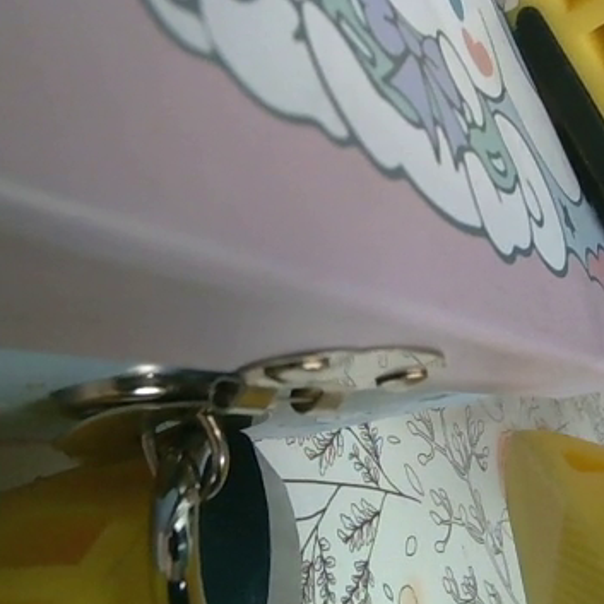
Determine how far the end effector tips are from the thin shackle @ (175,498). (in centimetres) 3.3
